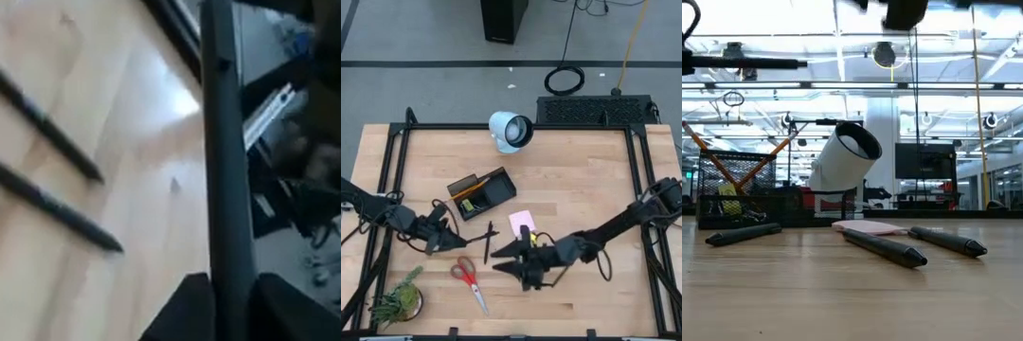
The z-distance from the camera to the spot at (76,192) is 34 cm.
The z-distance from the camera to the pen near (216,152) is 11 cm.
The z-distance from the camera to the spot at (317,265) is 411 cm.
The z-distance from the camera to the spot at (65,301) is 28 cm.
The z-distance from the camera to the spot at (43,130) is 33 cm.
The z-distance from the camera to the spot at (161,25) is 66 cm.
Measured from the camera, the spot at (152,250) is 39 cm away.
